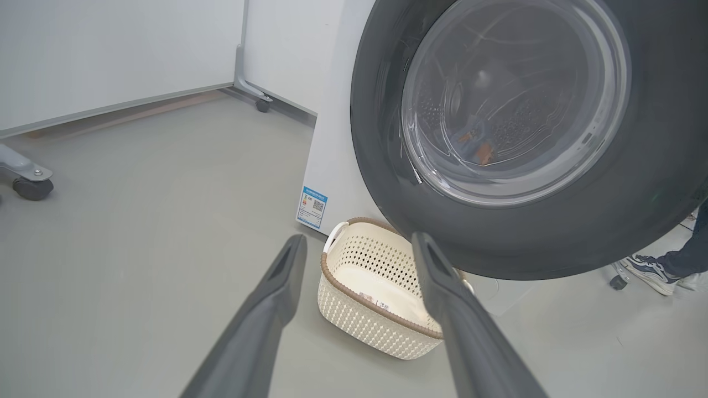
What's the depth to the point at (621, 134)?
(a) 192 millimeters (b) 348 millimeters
(b)
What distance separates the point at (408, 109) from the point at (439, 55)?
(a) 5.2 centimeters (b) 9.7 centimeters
(b)
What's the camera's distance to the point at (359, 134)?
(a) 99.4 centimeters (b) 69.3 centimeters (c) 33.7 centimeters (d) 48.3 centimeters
(d)
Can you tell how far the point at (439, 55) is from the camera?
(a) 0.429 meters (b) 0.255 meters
(a)
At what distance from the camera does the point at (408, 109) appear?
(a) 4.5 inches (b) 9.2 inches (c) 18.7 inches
(c)
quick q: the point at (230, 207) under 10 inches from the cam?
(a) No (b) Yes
(a)
